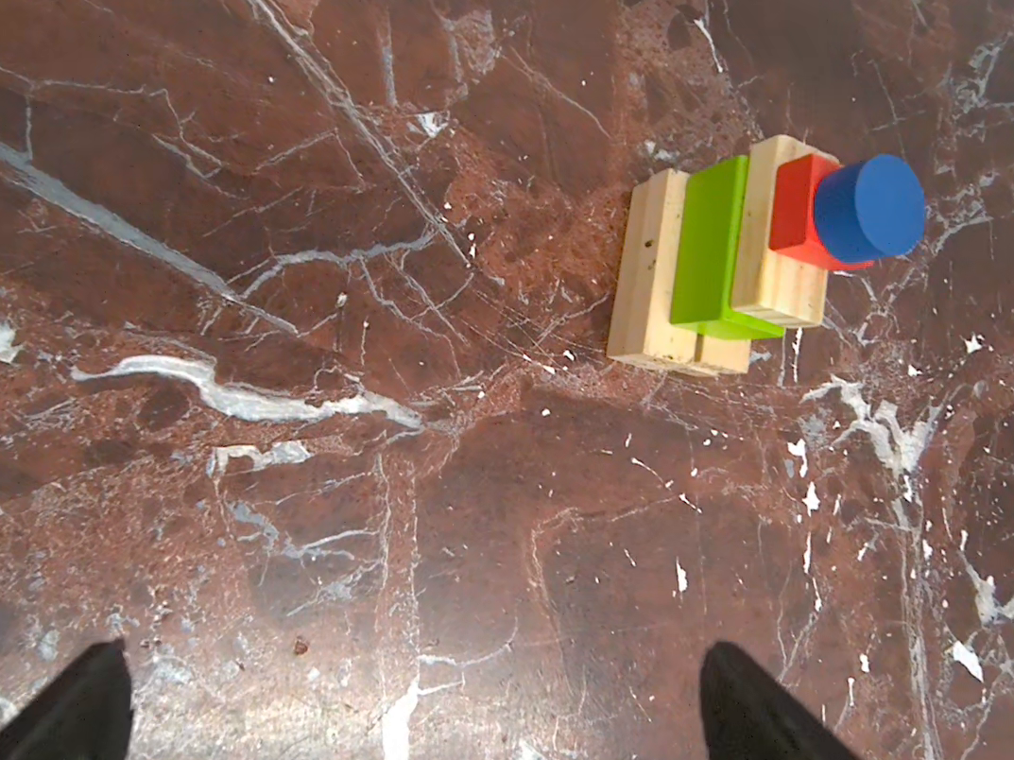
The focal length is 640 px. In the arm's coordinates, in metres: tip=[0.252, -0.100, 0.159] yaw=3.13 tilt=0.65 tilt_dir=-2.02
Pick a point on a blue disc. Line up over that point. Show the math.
Blue disc: pixel (869, 198)
Going straight down, the gripper lands at: (289, 514)
Offset right in the image ~ 0.162 m
Offset up in the image ~ 0.098 m
Image right, in the arm's axes = (cos(yaw), sin(yaw)) = (cos(3.13), sin(3.13)) = (-1.000, 0.012)
Image up, in the arm's axes = (-sin(yaw), cos(yaw)) = (-0.012, -1.000)
Move = offset right * image right + offset up * image up = 0.162 * (-1.000, 0.012) + 0.098 * (-0.012, -1.000) = (-0.163, -0.096) m
Goal = tip + move = (0.252, -0.100) + (-0.163, -0.096) = (0.089, -0.196) m
Distance to move = sqrt((-0.163)**2 + (-0.096)**2) = 0.189 m
Lined up to begin with (within 0.02 m)? 0.189 >= 0.02, so no
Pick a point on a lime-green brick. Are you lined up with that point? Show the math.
Lime-green brick: pixel (718, 187)
Going straight down, the gripper lands at: (289, 514)
Offset right in the image ~ 0.157 m
Offset up in the image ~ 0.117 m
Image right, in the arm's axes = (cos(yaw), sin(yaw)) = (cos(3.13), sin(3.13)) = (-1.000, 0.012)
Image up, in the arm's axes = (-sin(yaw), cos(yaw)) = (-0.012, -1.000)
Move = offset right * image right + offset up * image up = 0.157 * (-1.000, 0.012) + 0.117 * (-0.012, -1.000) = (-0.158, -0.115) m
Goal = tip + move = (0.252, -0.100) + (-0.158, -0.115) = (0.094, -0.215) m
Distance to move = sqrt((-0.158)**2 + (-0.115)**2) = 0.195 m
Lined up (within 0.02 m)? 0.195 >= 0.02, so no
